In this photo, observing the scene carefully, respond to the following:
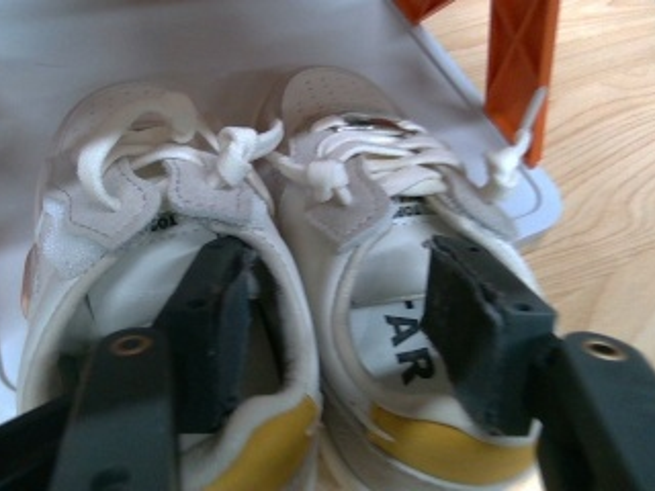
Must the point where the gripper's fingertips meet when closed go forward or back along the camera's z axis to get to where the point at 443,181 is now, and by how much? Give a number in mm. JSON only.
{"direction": "forward", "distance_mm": 21}

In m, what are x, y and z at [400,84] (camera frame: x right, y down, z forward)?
(0.037, -0.082, 0.231)

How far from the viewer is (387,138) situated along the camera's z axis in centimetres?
14.7

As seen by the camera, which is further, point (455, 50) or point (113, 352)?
point (455, 50)

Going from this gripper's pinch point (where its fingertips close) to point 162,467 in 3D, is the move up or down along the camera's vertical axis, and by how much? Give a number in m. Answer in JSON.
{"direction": "down", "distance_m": 0.016}

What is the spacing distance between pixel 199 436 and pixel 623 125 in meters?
0.28

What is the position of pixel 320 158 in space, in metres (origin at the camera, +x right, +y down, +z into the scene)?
(-0.002, -0.026, 0.135)

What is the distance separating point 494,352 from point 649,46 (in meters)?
0.33

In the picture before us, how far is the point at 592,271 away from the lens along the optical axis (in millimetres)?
207

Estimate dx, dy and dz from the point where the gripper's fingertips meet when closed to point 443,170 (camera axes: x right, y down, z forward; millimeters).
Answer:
(34, -30, 25)

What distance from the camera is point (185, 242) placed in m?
0.10

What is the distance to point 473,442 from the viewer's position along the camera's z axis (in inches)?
3.47

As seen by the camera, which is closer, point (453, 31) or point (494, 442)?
point (494, 442)

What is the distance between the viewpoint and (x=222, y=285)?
7.9cm

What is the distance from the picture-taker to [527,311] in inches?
3.01

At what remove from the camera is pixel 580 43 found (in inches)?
11.71

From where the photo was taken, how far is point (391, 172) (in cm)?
13.3

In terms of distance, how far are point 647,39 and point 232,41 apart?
27.9 cm

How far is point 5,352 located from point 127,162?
0.08 metres

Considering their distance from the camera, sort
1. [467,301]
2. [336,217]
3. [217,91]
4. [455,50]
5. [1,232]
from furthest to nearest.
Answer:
1. [455,50]
2. [217,91]
3. [1,232]
4. [336,217]
5. [467,301]

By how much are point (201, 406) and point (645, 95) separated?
32.0cm

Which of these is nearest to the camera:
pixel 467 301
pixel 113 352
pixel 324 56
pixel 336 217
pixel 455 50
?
pixel 113 352

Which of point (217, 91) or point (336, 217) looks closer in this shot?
point (336, 217)

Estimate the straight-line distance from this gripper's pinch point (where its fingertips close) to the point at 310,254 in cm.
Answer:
0.8

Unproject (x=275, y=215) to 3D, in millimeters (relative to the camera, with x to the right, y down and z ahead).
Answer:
(-16, -9, 135)

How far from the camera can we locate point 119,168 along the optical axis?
106mm

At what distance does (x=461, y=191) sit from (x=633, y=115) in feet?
0.67
